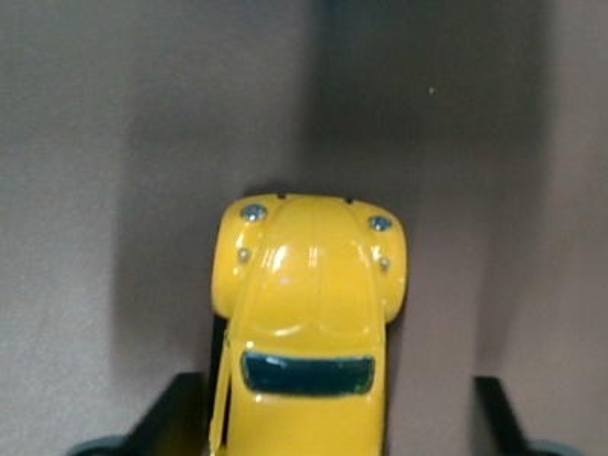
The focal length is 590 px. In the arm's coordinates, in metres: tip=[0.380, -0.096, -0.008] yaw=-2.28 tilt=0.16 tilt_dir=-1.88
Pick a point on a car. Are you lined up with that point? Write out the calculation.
Car: at (308, 267)
Going straight down, the gripper lands at: (342, 400)
Error right in the image ≈ -0.010 m
Error up in the image ≈ 0.043 m
Image right, in the arm's axes = (cos(yaw), sin(yaw)) = (cos(-2.28), sin(-2.28)) = (-0.651, -0.759)
Image up, in the arm's axes = (-sin(yaw), cos(yaw)) = (0.759, -0.651)
Move = error right * image right + error up * image up = -0.010 * (-0.651, -0.759) + 0.043 * (0.759, -0.651) = (0.039, -0.020) m
Target = tip + move = (0.380, -0.096) + (0.039, -0.020) = (0.419, -0.116) m
Distance to move = sqrt(0.039^2 + (-0.020)^2) = 0.044 m
Lined up (within 0.02 m)? 0.044 >= 0.02, so no
